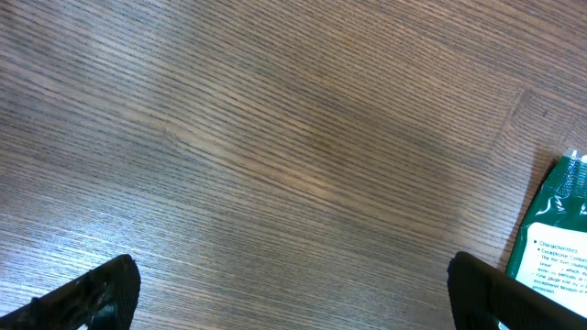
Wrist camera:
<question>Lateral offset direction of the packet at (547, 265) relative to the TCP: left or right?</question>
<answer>Right.</answer>
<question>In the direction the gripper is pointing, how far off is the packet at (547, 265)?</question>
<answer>About 6.6 cm.</answer>
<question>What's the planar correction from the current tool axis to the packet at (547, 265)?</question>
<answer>Right: 15.6 cm / down: 6.3 cm.</answer>
